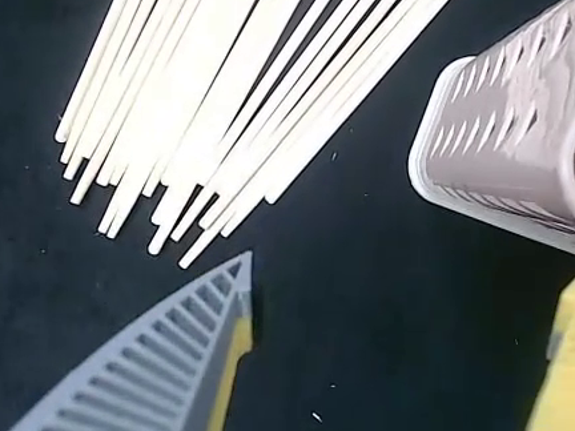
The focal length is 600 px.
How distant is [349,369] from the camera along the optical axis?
302mm

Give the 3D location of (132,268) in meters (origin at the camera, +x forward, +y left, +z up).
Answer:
(0.294, 0.075, -0.025)

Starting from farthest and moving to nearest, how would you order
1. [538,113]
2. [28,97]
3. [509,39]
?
[28,97] → [509,39] → [538,113]

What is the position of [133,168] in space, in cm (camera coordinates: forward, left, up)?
(29.0, 7.4, 2.3)

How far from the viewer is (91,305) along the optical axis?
0.966 feet

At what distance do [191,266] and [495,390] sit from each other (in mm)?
162

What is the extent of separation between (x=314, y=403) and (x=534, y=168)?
0.613 feet

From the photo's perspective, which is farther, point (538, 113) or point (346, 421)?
point (346, 421)

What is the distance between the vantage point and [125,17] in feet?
0.933

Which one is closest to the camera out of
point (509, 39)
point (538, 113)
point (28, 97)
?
point (538, 113)

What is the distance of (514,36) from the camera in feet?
0.692

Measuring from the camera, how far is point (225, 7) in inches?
11.25

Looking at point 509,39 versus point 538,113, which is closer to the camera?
point 538,113

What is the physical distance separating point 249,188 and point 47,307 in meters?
0.112

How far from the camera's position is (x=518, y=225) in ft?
0.968

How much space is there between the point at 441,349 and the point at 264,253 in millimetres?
99

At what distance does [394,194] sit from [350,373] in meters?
0.090

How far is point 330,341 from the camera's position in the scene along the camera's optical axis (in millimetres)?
301

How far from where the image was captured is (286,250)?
0.974 feet

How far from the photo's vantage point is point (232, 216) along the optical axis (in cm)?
29.3

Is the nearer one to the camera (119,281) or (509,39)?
(509,39)

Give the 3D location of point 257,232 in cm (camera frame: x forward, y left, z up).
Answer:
(29.6, 1.5, -0.8)

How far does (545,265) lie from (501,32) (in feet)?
0.384
